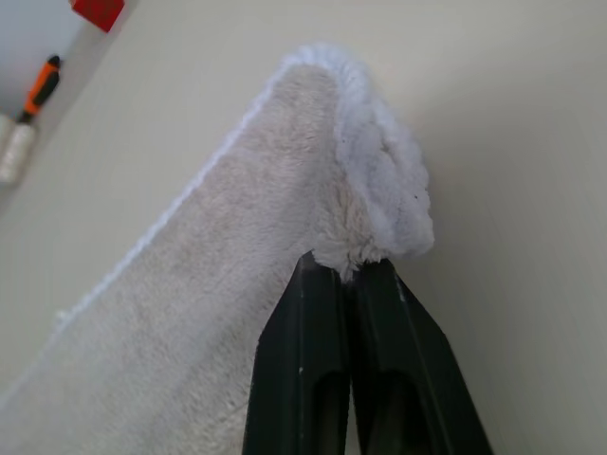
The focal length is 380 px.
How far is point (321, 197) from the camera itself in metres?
0.08

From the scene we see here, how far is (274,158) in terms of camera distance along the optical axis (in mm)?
124

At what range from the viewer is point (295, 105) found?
12.4 centimetres

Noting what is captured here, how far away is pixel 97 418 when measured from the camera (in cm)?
15.2

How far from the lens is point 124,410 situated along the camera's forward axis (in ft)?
0.45

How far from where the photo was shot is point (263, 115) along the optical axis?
0.13 metres

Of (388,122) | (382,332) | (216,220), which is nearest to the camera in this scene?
(382,332)

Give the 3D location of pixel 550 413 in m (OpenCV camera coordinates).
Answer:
(0.051, 0.038, 0.075)

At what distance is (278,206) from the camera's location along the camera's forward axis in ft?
0.39

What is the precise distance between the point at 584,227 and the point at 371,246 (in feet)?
0.16

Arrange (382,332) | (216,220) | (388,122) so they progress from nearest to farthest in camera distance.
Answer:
(382,332)
(388,122)
(216,220)

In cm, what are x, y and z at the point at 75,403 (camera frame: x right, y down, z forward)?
(-10.2, 8.0, 16.8)

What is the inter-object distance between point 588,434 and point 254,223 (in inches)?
3.76

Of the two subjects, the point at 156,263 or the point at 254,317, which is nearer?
the point at 254,317

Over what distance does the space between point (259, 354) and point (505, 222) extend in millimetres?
64

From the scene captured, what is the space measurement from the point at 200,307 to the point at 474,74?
0.362ft

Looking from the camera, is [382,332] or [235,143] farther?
[235,143]

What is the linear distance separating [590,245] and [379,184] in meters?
0.05

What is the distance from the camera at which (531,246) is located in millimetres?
85

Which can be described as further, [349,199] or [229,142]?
[229,142]

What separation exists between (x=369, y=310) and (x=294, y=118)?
0.08 metres

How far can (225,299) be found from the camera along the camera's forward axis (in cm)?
11.9

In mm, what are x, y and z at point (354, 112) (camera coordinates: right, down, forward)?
(14, -29, 94)
